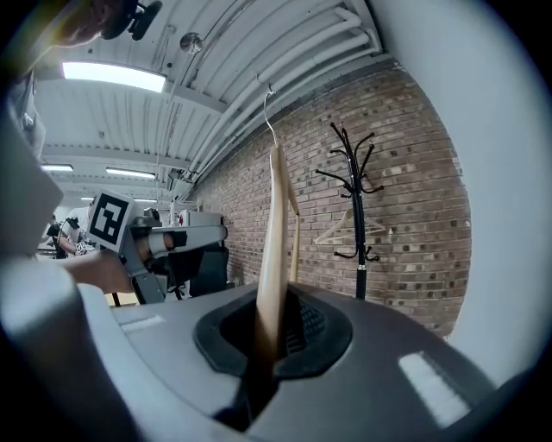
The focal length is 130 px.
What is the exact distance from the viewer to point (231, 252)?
6.019 ft

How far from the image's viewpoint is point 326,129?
0.88 meters

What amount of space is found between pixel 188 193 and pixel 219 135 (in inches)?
129.94

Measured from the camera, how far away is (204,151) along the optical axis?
6.121ft

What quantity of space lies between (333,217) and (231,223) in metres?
1.43

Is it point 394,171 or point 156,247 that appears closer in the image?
point 156,247

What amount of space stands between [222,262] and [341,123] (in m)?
1.75

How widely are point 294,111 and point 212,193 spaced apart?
204.7cm

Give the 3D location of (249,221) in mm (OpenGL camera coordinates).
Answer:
(-323, -25, -1520)

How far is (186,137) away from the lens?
1860 millimetres

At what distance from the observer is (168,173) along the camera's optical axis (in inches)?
108.63

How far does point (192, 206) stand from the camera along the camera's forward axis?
308.3cm

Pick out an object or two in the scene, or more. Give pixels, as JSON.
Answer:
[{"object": "wooden hanger", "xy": [274, 232]}]

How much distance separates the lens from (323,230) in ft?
2.99

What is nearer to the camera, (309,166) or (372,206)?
(372,206)

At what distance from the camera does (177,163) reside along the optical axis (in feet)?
8.13

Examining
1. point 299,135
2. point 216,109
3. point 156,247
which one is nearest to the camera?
point 156,247

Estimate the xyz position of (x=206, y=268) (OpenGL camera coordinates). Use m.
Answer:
(-0.799, -0.563, -1.325)
